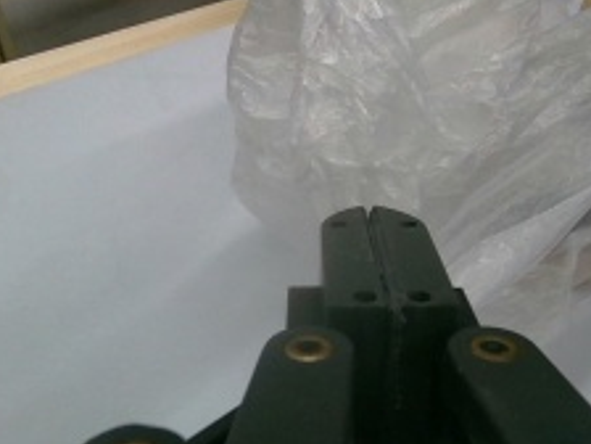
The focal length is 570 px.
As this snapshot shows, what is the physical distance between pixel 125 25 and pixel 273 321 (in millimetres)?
1769

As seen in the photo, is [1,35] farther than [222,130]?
Yes

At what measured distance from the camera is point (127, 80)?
1.202 feet

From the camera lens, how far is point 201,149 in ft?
1.06

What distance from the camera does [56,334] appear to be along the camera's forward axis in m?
0.23

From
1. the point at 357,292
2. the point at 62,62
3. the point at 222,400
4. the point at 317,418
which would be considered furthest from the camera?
the point at 62,62

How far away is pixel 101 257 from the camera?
26.5cm

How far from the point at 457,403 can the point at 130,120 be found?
305mm

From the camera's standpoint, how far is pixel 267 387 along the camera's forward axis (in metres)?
0.07

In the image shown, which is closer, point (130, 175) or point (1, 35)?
point (130, 175)

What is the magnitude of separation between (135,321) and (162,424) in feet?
0.16

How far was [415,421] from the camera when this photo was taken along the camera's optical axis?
8.0cm

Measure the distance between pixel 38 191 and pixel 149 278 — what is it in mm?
83

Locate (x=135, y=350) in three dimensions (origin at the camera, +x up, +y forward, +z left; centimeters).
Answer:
(-5.2, 23.3, 6.4)

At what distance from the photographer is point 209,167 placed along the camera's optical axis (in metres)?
0.31

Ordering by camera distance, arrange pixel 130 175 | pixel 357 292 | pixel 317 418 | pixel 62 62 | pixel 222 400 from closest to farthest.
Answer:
pixel 317 418 < pixel 357 292 < pixel 222 400 < pixel 130 175 < pixel 62 62

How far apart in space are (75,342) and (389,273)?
0.18 metres

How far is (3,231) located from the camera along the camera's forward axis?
27.2cm

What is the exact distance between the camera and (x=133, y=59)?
1.264 feet

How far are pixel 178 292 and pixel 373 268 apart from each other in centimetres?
17.7

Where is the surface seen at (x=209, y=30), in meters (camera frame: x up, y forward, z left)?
(0.141, 0.422, 0.062)

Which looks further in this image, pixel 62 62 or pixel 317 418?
pixel 62 62

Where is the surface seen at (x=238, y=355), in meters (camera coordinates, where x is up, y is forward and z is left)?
(-0.054, 0.234, 0.023)
